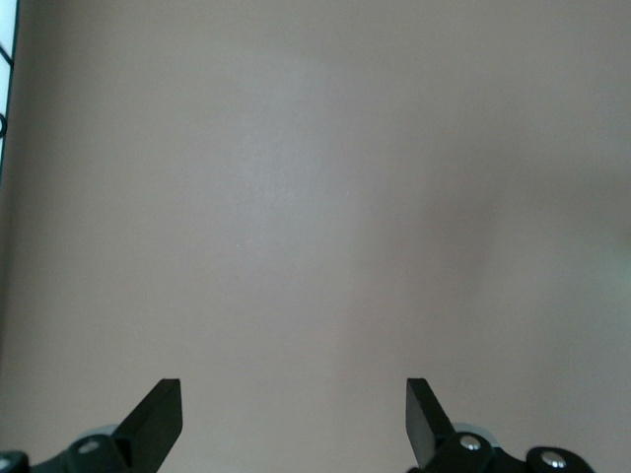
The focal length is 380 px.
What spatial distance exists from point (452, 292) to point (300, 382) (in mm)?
255

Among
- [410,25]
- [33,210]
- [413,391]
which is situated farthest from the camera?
[33,210]

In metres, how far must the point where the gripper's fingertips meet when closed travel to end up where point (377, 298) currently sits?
0.390

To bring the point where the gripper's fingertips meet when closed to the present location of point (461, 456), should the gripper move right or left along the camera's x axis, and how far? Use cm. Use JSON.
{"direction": "right", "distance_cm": 4.7}

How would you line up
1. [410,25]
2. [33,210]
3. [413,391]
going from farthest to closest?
[33,210], [410,25], [413,391]

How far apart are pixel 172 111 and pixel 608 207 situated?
617 millimetres

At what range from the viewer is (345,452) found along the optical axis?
1.854 feet

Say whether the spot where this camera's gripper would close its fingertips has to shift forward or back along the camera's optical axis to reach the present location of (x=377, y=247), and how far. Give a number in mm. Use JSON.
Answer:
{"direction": "forward", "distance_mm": 372}

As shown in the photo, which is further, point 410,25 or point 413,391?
point 410,25

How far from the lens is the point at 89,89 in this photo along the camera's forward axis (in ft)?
1.750

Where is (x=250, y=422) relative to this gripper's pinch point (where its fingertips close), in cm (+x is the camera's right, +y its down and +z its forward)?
(-9.1, 20.9, 40.4)

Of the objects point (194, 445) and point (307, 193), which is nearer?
point (307, 193)

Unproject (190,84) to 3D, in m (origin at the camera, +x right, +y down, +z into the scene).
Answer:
(-0.177, -0.217, 0.527)

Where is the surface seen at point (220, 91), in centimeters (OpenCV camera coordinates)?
(-13.6, -20.7, 52.6)

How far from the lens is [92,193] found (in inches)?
21.54

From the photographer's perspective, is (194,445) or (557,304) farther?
(194,445)

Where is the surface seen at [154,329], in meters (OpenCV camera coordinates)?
(-0.243, 0.131, 0.562)

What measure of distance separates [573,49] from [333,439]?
0.636 m

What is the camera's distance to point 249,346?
1.828 ft

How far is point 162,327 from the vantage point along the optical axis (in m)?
0.561

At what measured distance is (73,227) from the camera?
0.553 m

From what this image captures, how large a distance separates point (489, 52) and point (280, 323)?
0.469 metres

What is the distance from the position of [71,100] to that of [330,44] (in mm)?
373

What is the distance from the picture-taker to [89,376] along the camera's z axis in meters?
0.573

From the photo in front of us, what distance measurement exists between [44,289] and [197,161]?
30.2cm

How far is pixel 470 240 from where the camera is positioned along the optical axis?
52.9 centimetres

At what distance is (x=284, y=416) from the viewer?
56.4 cm
